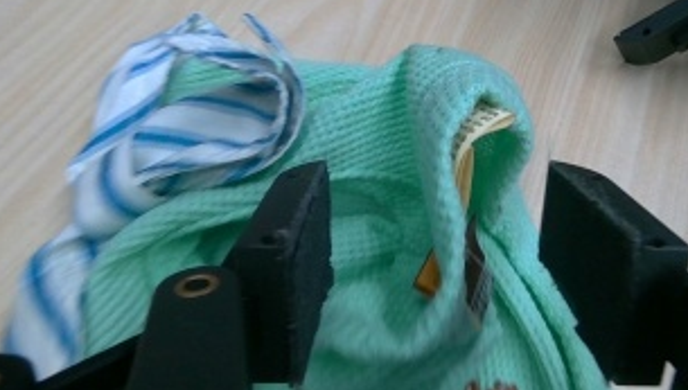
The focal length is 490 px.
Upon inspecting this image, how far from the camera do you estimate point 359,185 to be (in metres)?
0.136

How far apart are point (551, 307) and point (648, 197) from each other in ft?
0.223

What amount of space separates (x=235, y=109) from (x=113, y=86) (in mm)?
55

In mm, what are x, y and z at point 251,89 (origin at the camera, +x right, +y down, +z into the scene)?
(-27, -32, 149)

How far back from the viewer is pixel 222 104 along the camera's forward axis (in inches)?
5.88

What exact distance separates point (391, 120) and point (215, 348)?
7.8 cm

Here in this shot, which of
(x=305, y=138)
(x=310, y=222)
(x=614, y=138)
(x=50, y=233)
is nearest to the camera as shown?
(x=310, y=222)

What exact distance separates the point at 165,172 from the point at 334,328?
2.37 inches

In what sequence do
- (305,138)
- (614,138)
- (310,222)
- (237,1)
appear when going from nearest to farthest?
1. (310,222)
2. (305,138)
3. (614,138)
4. (237,1)

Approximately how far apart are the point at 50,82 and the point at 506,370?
0.591ft

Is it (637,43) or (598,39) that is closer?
(637,43)

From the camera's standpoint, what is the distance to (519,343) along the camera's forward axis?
14.0cm

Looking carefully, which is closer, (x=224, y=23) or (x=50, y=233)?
(x=50, y=233)

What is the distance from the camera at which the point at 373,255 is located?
13.8 cm

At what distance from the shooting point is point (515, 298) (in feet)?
0.455

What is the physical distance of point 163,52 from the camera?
172mm

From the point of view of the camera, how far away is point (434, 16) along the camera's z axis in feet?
0.666

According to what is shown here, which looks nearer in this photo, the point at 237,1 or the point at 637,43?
the point at 637,43

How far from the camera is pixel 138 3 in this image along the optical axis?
199 mm

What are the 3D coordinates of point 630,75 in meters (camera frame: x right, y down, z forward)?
(0.121, -0.051, 0.194)

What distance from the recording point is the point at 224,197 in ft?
0.445

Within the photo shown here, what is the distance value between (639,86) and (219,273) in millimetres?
193

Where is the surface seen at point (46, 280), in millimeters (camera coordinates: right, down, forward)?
(-77, 22, 136)
